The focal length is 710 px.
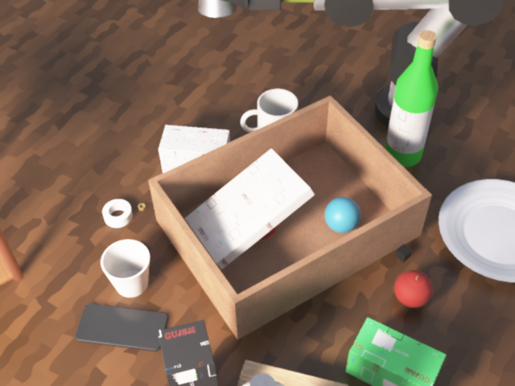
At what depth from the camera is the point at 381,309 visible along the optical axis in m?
1.233

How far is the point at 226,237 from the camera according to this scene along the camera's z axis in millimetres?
1240

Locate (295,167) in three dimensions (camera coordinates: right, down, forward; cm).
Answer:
(7.7, -5.1, 143.8)

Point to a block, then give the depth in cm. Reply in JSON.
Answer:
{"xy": [403, 252], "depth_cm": 128.2}

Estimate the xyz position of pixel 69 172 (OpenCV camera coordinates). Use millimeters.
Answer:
(-381, -42, 1443)

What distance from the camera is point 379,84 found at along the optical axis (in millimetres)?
1595

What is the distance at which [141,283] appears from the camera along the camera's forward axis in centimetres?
122.8

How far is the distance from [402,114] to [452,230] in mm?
235

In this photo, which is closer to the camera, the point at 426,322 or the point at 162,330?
the point at 162,330

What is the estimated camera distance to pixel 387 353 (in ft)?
3.606

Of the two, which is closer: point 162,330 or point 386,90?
point 162,330

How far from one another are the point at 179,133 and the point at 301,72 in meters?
0.375

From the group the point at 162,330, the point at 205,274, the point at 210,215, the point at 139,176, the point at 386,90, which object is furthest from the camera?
the point at 386,90

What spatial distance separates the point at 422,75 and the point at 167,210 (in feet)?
1.684

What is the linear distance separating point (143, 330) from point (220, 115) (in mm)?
533

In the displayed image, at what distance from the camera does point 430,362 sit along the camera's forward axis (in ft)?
3.572

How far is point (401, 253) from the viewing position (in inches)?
50.49

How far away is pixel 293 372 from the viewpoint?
3.621 feet

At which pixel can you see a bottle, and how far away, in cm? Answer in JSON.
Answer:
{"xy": [414, 104], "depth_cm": 130.6}
